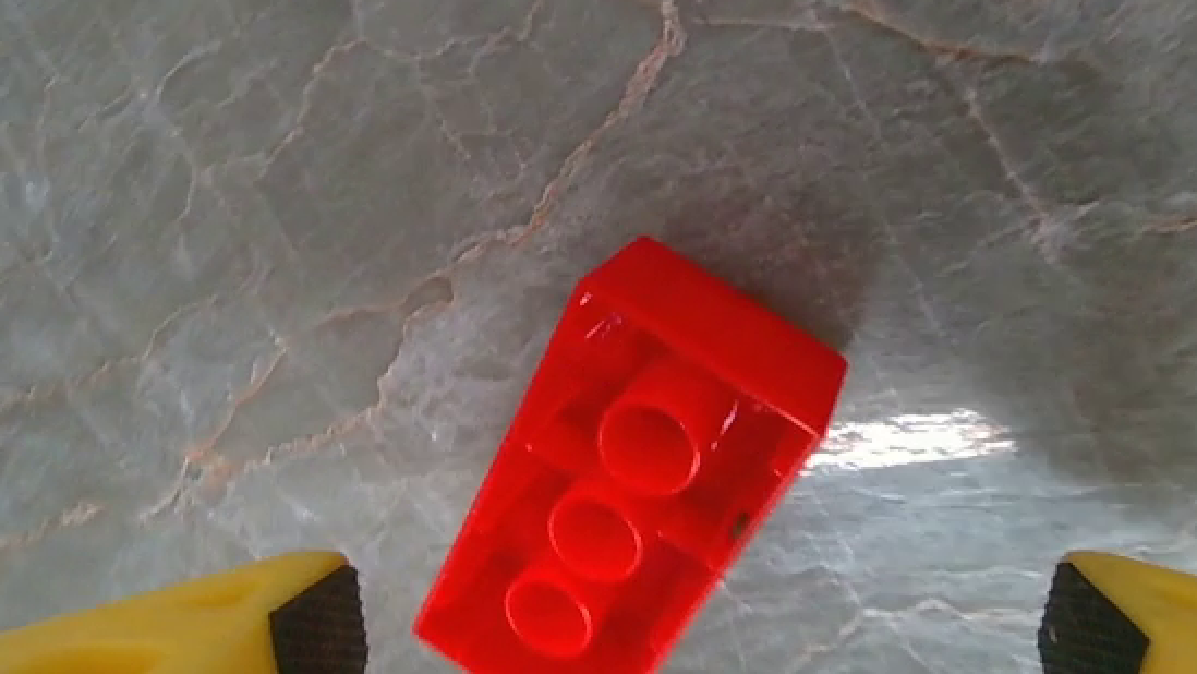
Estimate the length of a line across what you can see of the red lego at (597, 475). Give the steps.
Real span ≈ 3.1 cm
Endpoints: (514, 418), (728, 566)
Span in the image = √((728 − 514)² + (566 − 418)²) = 260 px
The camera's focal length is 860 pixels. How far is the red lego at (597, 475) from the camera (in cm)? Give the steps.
Depth = focal length × real span / span in the image = 860 × 3.1 / 260 = 10.3 cm
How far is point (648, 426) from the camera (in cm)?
10.0
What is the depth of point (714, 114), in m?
0.108
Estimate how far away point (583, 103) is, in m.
0.113
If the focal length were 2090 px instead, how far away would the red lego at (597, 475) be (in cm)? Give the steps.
Depth = focal length × real span / span in the image = 2090 × 3.1 / 260 = 24.9 cm
